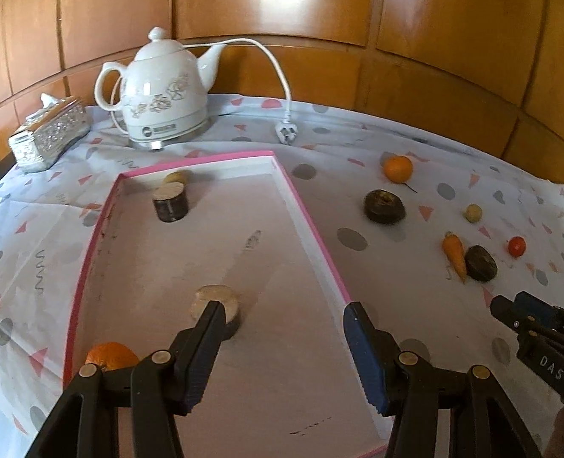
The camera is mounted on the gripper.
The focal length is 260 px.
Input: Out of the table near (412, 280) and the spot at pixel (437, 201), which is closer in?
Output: The table near (412, 280)
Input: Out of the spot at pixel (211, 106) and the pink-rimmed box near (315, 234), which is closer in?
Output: The pink-rimmed box near (315, 234)
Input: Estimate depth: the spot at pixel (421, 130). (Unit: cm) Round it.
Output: 44 cm
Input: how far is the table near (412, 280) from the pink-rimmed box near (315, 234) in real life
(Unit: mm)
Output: 100 mm
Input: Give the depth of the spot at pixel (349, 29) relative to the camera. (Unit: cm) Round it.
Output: 35 cm
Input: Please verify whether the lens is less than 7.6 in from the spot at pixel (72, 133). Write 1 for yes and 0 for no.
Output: 0
